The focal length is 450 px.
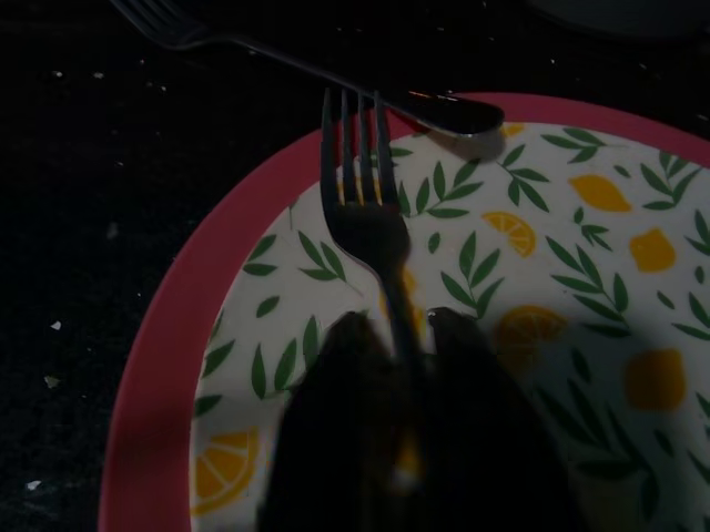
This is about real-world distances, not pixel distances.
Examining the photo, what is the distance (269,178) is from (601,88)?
0.152 meters

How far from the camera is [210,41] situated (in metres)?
0.179

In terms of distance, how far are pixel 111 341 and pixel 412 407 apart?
78mm

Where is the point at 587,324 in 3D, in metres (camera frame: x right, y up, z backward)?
(0.060, -0.015, -0.118)

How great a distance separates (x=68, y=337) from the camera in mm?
114

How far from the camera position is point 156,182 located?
0.144m

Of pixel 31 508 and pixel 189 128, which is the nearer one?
pixel 31 508

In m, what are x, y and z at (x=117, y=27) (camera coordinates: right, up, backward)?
(-0.100, 0.098, -0.185)

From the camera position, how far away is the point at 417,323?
0.104 meters

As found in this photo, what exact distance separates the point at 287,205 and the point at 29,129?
103 millimetres

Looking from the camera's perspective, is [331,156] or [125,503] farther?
[331,156]

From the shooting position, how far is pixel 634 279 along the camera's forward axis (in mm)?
126

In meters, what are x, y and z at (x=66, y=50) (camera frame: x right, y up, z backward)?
(-0.114, 0.084, -0.174)

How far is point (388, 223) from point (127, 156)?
9.4 centimetres

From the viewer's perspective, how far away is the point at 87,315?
0.118 meters

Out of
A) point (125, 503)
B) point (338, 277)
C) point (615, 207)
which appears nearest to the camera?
point (125, 503)

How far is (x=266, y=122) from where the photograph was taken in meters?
0.163

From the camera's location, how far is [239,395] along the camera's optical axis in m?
0.100

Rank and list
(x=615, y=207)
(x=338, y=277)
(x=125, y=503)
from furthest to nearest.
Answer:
1. (x=615, y=207)
2. (x=338, y=277)
3. (x=125, y=503)

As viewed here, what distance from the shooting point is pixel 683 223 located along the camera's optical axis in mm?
135

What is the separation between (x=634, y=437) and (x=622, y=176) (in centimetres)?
8.0

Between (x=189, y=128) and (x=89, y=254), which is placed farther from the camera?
(x=189, y=128)

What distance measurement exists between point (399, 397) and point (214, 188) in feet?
0.299
